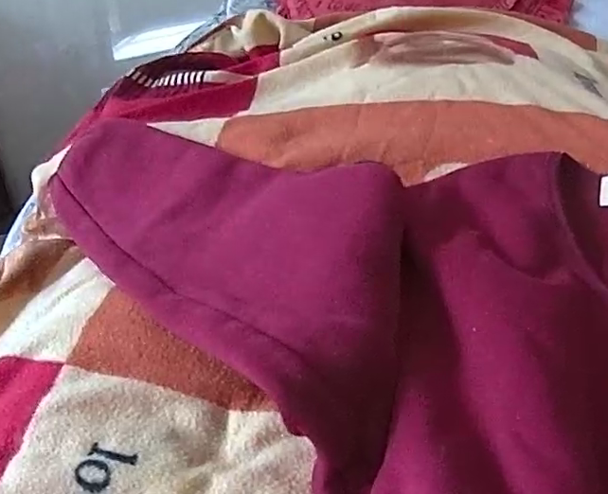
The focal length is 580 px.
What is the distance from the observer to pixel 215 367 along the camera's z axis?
10.68 inches

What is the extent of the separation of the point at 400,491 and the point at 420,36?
42.3 centimetres

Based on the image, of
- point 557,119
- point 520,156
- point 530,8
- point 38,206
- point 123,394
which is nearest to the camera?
point 123,394

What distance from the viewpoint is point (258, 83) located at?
494mm

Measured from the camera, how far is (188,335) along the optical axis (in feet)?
0.796

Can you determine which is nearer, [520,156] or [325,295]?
[325,295]

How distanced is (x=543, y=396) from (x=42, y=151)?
1.775m

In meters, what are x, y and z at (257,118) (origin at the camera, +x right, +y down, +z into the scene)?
(-0.037, -0.096, 0.426)

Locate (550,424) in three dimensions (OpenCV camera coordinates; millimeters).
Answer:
(86, 60, 182)

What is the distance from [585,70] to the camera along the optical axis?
468 millimetres

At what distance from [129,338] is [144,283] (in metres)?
0.029

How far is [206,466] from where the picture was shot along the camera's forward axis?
0.767 feet

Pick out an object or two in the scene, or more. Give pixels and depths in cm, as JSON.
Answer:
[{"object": "patterned blanket", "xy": [184, 481], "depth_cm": 22.7}]

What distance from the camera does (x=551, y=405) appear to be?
7.42 inches

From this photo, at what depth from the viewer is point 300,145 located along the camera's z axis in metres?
0.385

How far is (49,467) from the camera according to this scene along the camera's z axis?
23.0 centimetres

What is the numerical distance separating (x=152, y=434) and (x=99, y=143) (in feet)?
0.876

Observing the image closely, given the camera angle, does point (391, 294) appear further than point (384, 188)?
No
